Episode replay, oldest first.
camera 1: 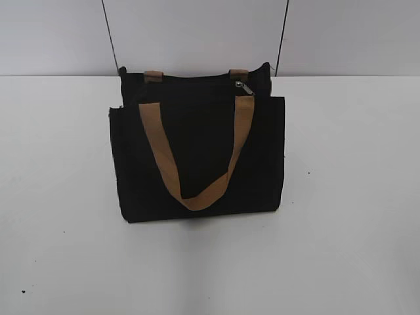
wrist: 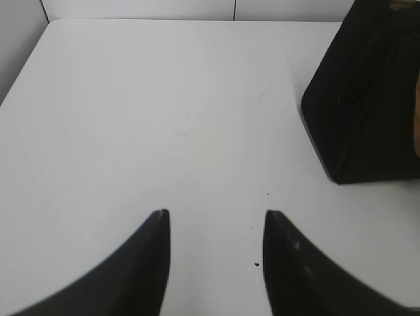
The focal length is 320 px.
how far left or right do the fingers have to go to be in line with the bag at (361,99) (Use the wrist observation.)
Right 15.3cm

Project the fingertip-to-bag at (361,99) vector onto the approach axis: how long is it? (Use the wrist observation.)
Around 23.5cm

